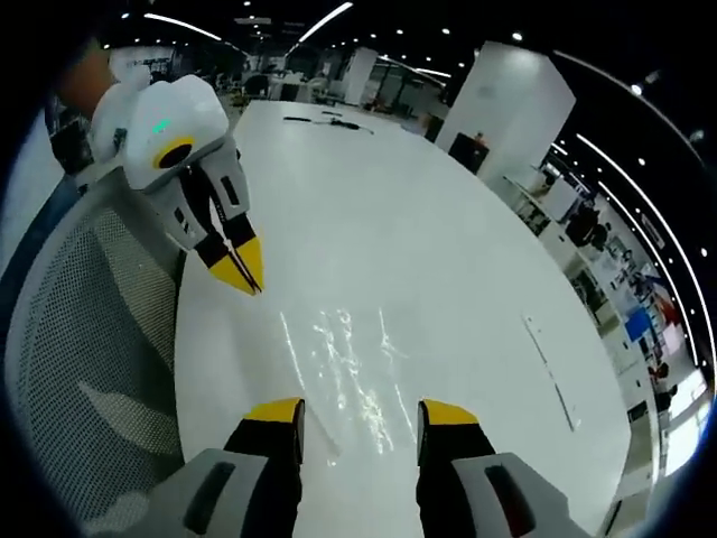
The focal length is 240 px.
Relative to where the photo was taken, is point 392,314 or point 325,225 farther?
point 325,225

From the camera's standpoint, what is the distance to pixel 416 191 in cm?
60.1

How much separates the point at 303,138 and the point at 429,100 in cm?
467.1

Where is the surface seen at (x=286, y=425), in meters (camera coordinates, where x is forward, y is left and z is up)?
(0.078, 0.029, -0.055)

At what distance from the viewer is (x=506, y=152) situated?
168.9 cm

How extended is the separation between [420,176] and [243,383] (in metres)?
0.754

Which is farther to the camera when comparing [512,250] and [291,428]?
[512,250]

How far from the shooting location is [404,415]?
220mm

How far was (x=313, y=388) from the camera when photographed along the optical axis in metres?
0.212

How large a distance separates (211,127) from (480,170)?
245.6cm

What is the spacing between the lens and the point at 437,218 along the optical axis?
1.747ft

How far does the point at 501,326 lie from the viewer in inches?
14.21

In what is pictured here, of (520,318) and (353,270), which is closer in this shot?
(353,270)

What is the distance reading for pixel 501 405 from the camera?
0.259 metres

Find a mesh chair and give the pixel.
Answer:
(91, 336)

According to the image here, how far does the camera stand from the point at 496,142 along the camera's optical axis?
1.651 metres

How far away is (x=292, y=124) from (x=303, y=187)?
1.761ft

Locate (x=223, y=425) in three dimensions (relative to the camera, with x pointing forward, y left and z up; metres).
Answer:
(0.158, 0.122, -0.124)
